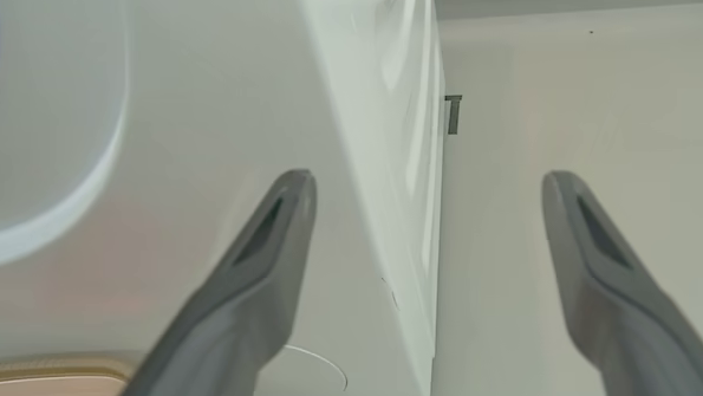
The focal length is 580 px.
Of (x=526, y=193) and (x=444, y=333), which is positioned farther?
(x=526, y=193)

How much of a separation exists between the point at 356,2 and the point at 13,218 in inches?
9.06

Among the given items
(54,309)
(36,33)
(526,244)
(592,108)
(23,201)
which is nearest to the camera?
(36,33)

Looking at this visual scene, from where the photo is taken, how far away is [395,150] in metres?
0.353

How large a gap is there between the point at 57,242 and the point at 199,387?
295 mm

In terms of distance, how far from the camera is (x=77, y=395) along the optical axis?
0.409 meters

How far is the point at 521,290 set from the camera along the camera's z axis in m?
0.525

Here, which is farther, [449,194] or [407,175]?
[449,194]

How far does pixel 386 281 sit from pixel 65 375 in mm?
224

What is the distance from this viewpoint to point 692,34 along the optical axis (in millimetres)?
736

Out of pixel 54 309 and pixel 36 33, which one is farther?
pixel 54 309

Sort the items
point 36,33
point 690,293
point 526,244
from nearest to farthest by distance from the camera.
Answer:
1. point 36,33
2. point 690,293
3. point 526,244

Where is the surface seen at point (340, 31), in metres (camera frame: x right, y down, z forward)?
(-0.005, -0.070, 0.241)

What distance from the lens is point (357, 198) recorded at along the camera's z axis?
0.279 m

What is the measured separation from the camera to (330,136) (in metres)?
0.251

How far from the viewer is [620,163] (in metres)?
0.606

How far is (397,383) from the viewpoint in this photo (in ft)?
1.359

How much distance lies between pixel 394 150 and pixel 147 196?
5.39 inches

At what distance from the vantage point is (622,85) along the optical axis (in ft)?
2.268

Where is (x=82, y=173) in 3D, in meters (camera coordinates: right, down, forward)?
(-0.137, -0.014, 0.309)

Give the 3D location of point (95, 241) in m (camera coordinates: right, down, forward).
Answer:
(-0.135, 0.022, 0.325)

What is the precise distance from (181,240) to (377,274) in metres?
0.105

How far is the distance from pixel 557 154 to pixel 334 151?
44.6 centimetres
